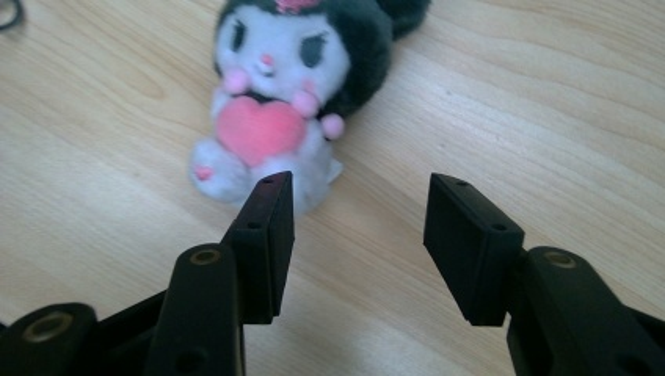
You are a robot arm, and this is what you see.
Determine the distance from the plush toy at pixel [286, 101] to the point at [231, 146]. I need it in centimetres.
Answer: 2.7
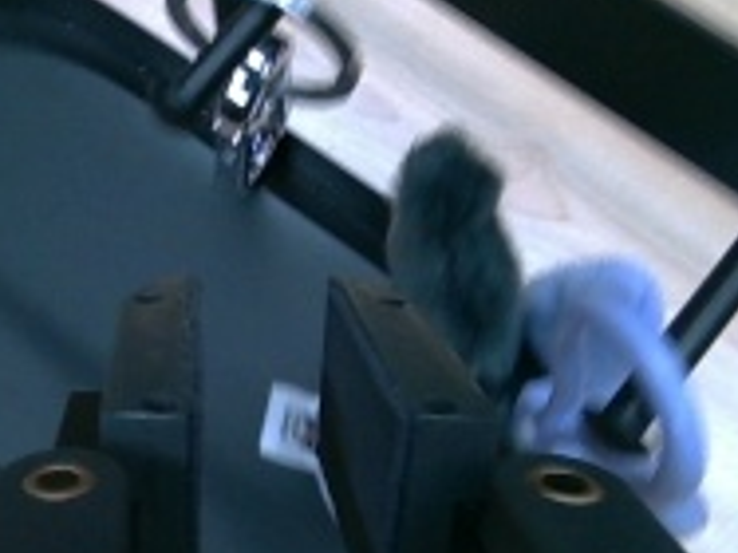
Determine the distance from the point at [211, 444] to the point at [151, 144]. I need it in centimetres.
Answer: 10.7
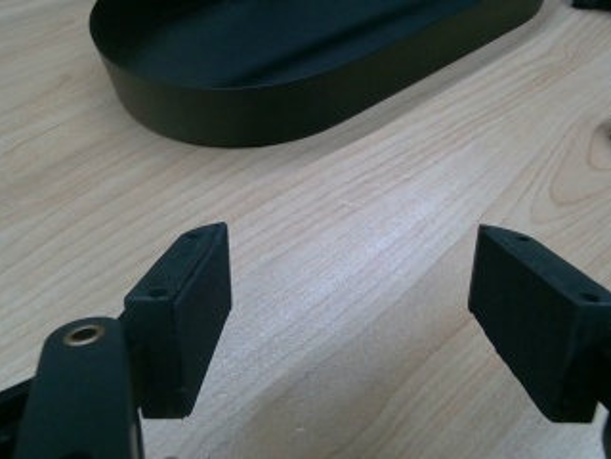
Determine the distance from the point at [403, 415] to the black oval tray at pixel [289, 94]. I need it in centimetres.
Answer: 12.6
